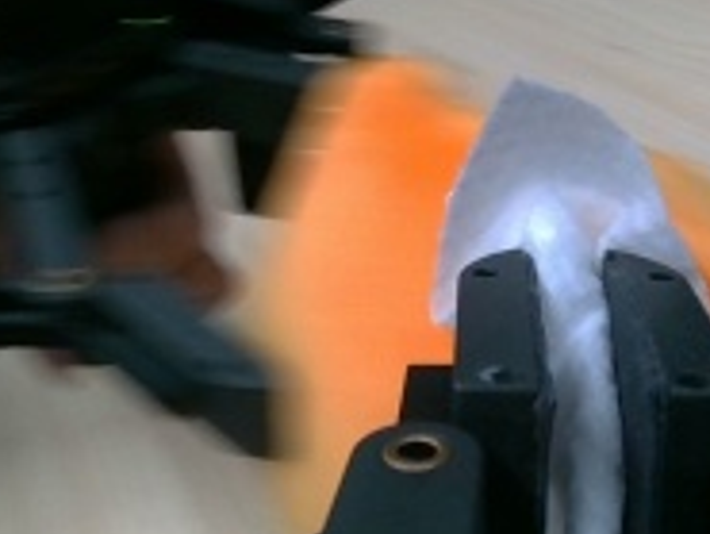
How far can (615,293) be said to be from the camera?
9.1 centimetres

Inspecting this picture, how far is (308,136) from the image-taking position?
20.2 cm

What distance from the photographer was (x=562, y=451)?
0.276 feet

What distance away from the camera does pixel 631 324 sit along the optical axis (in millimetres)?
84

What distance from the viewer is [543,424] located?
2.95 inches

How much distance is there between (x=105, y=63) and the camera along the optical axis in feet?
0.662

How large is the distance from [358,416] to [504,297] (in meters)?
0.042

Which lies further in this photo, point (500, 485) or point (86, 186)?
point (86, 186)

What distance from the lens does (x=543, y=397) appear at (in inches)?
2.92

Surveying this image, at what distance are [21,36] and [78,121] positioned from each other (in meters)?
0.022

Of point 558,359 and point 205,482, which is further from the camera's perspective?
point 205,482

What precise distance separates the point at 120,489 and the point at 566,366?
242mm

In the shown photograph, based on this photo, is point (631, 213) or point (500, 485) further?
point (631, 213)

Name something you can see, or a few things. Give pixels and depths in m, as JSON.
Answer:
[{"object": "white wipe", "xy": [554, 201], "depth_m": 0.121}]

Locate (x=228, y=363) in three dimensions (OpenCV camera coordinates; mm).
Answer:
(-18, 14, 126)

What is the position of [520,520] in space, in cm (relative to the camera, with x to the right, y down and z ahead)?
(1.5, 2.3, 7.4)

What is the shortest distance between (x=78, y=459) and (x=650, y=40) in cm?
31.2

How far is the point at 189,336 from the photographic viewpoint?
134mm
